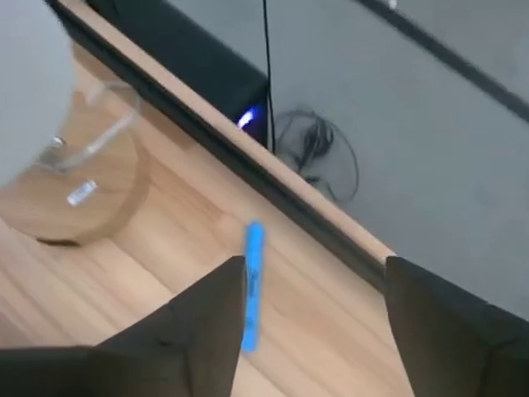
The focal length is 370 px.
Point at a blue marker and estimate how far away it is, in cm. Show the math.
Pixel: (255, 231)
Endpoints: (248, 351), (256, 222)
Size in the image = sqrt((256 - 248)^2 + (351 - 222)^2) = 129 px
Actual size: about 12.2 cm
Distance = focal length * actual size / size in the image = 370 * 12.2 / 129 = 35.0 cm
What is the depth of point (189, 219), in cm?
38.2
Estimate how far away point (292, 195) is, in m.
0.381
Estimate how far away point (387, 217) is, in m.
1.273
